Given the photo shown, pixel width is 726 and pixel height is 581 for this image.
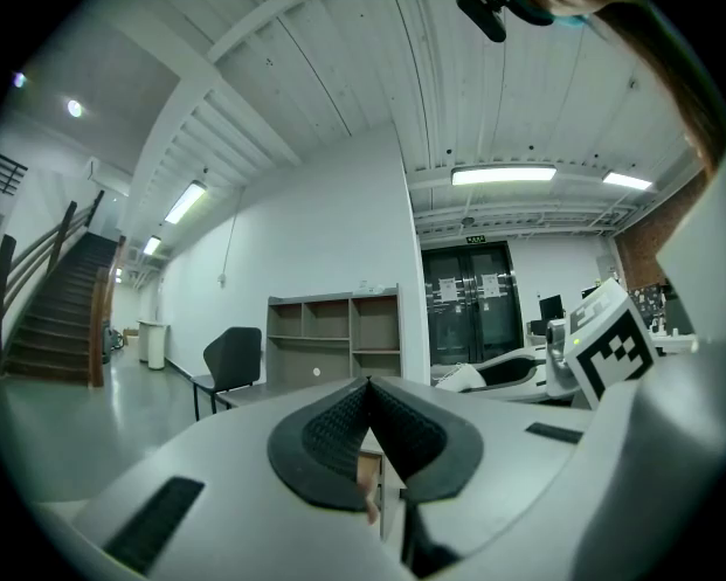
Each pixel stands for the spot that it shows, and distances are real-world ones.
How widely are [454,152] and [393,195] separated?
1.263 m

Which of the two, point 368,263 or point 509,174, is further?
point 509,174

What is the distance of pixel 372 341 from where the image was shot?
94.6 centimetres

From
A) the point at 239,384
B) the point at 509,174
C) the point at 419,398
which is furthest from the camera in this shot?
the point at 509,174

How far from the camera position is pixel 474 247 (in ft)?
10.670

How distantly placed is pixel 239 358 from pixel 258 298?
0.528 metres

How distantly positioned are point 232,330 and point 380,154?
1.627 metres

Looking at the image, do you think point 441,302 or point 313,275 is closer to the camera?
point 313,275

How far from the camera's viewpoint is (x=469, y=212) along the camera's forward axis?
2.332 meters

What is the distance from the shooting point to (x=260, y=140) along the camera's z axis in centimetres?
129.9

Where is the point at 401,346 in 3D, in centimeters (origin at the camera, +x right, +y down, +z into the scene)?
(17.5, 25.5, 77.1)

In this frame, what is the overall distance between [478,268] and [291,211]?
11.277ft

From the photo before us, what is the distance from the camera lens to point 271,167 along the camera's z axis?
5.416ft

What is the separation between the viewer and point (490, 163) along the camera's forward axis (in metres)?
1.546

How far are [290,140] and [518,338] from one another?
14.964ft

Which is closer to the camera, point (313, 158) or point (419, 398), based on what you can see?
point (419, 398)

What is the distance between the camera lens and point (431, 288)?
3414mm

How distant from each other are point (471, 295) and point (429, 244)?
1.288 meters

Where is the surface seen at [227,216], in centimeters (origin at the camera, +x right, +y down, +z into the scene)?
(-174.3, -94.7, 185.0)

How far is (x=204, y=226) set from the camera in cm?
212.8

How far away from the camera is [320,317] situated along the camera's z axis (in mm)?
1081

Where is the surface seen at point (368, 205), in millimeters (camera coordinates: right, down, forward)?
(39, -577, 1123)

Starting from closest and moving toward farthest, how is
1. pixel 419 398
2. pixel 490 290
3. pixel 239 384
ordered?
pixel 419 398, pixel 239 384, pixel 490 290
